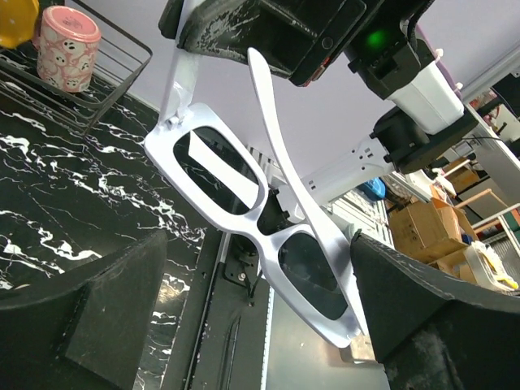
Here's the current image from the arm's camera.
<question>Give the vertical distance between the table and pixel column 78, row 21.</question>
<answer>14.0 centimeters</answer>
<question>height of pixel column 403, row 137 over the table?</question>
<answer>36.3 centimeters</answer>
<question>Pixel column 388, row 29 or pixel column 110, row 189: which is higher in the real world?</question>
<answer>pixel column 388, row 29</answer>
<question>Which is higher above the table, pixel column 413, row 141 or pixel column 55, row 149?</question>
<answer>pixel column 413, row 141</answer>
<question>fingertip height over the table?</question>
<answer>38.7 centimeters</answer>
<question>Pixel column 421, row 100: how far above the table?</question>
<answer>42.7 centimeters</answer>
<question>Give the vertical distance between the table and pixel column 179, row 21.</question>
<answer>44.4 centimeters</answer>
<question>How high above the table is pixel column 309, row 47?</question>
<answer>44.7 centimeters</answer>
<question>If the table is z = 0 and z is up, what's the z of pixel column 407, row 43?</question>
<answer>46.8 centimeters</answer>
